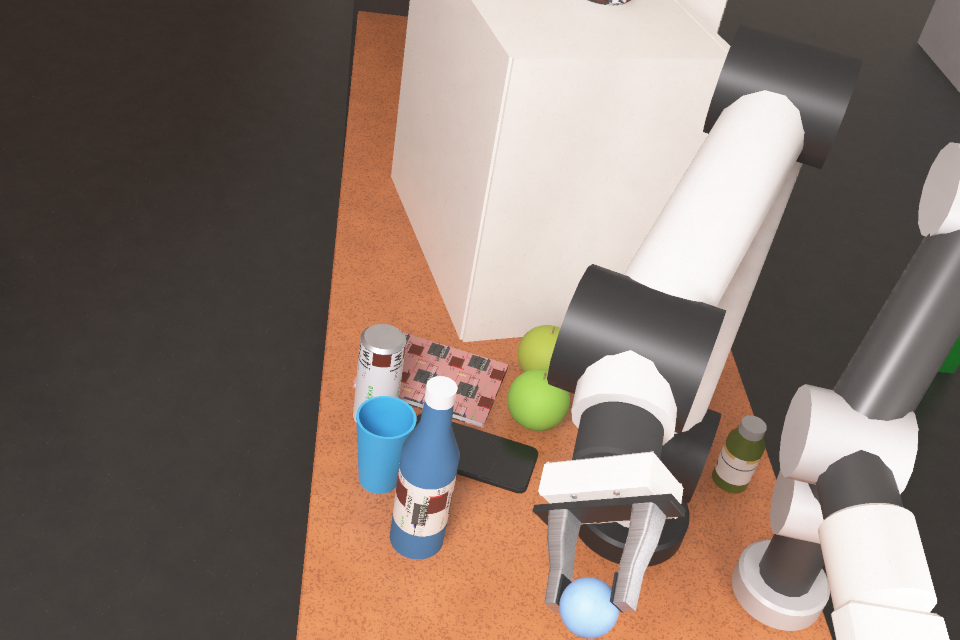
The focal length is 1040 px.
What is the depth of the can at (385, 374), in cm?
122.9
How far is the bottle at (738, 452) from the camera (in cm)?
120.4
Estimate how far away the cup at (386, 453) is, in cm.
120.2
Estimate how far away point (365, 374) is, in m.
1.213
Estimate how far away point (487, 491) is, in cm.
122.4
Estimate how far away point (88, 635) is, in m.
1.733
